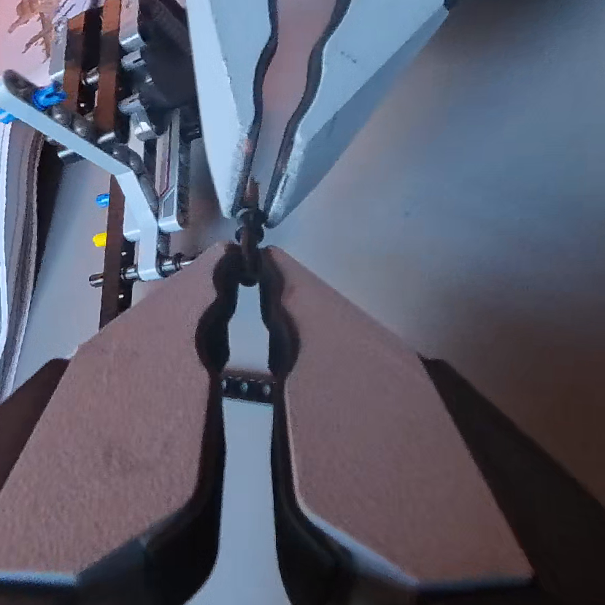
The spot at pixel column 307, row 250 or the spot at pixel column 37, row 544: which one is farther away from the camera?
spot at pixel column 307, row 250
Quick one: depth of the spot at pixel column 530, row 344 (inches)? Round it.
6
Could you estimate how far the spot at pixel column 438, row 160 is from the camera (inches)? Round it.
7
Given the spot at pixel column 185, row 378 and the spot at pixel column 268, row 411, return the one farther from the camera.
spot at pixel column 268, row 411
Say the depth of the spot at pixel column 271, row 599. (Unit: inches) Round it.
6
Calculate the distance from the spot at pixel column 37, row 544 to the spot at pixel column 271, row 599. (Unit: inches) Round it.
4
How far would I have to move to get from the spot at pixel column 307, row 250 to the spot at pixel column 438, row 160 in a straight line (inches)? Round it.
2
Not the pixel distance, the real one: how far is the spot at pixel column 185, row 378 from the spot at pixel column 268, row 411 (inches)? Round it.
3
